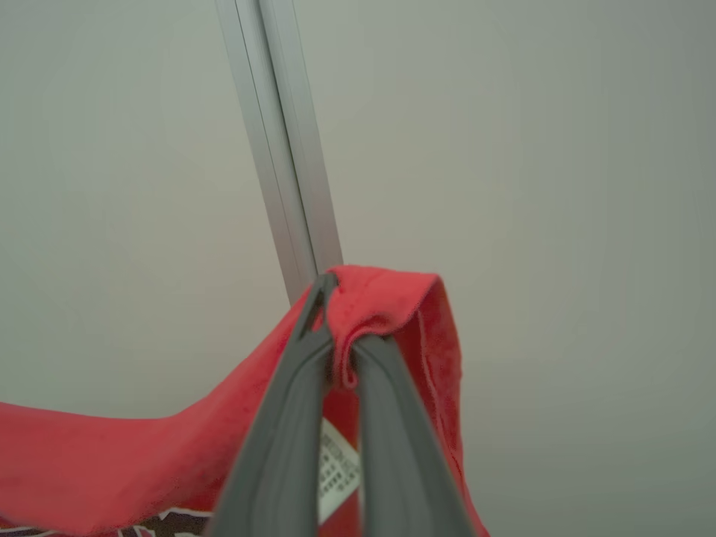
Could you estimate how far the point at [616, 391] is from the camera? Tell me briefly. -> About 36.8 cm from the camera.
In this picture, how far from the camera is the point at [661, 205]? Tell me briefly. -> Maybe 30.9 cm.
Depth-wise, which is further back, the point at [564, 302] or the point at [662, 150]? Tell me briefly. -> The point at [564, 302].
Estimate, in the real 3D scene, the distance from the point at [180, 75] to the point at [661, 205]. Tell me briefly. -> Around 44.5 cm, point to point.
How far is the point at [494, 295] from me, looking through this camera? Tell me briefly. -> The depth is 35.4 cm.
